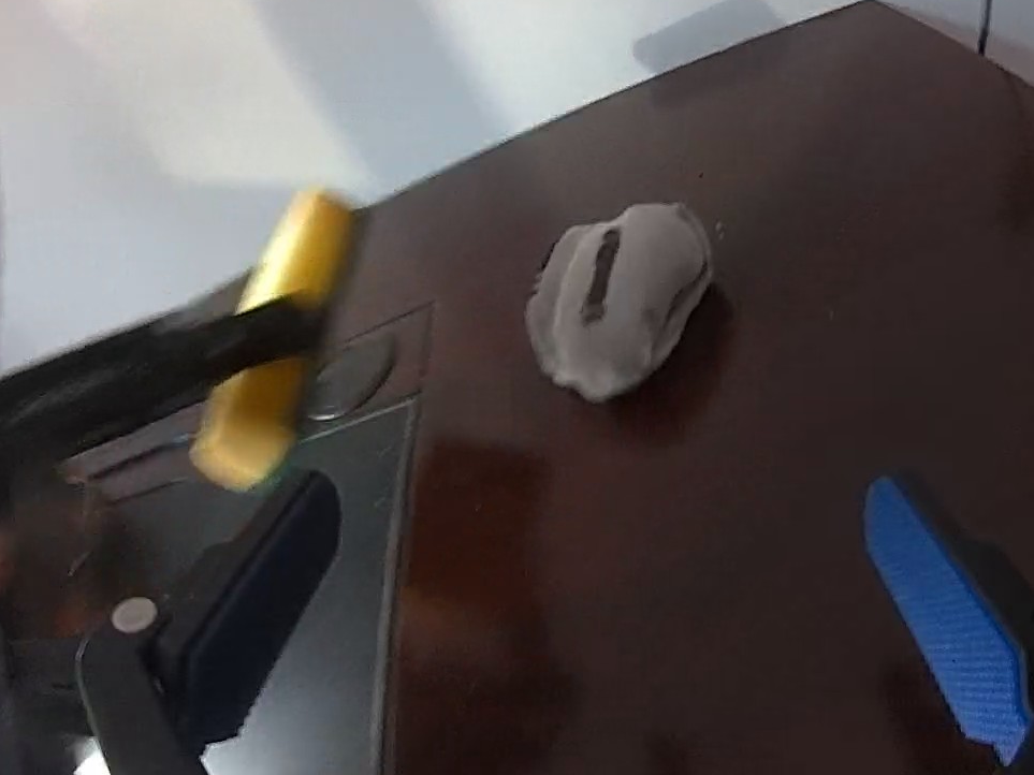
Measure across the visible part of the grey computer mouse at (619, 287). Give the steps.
Physical size ≈ 8.0 cm
Edge pixels: (563, 388), (667, 203)
Apparent size = √((667 - 563)² + (388 - 203)²) = 212 px
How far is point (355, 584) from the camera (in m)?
0.22
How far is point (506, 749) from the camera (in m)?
0.15
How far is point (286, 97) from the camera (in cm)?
44.4
